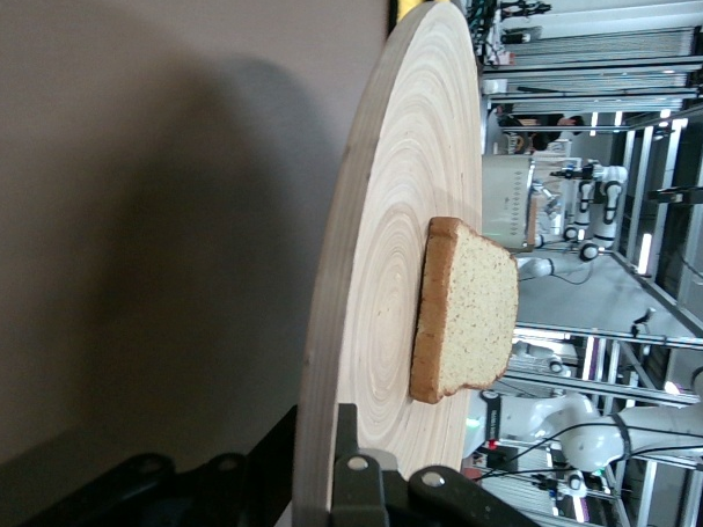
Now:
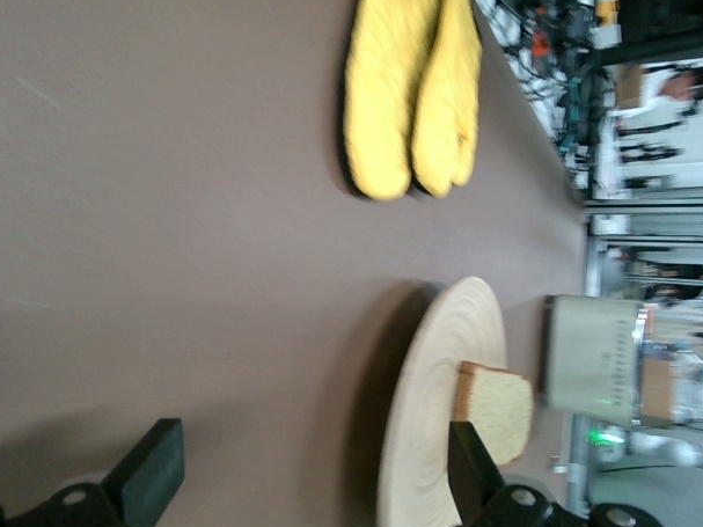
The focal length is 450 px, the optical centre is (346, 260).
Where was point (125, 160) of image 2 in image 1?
[339, 123]
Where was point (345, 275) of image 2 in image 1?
hidden
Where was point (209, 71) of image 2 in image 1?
[354, 53]
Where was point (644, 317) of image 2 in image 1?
[533, 168]
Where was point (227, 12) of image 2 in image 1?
[357, 8]
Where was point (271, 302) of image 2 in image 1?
hidden
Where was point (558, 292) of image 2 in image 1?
hidden
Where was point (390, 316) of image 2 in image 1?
hidden
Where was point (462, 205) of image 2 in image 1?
hidden
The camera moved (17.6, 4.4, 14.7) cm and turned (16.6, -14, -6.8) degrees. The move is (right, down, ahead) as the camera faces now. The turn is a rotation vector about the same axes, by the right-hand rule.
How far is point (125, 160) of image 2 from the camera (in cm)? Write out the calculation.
Same point in image 1: (339, 123)
Lens distortion: small
With the camera's turn undone = (339, 123) rotated by (-16.6, 14, 6.8) degrees = (458, 262)
Parallax in x = 458 - 125 = 333 px
Pixels from centre = 458 - 346 = 112 px
Depth = (focal length × move right - pixels from centre × move ahead) / parallax = (450 × 17.6 - 112 × 14.7) / 333 = (7920 - 1646.4) / 333 = 6273.6 / 333 = 18.8 cm
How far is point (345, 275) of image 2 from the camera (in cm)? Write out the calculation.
Same point in image 1: hidden, so can't triangulate
Depth by eye ≈ 32.8 cm
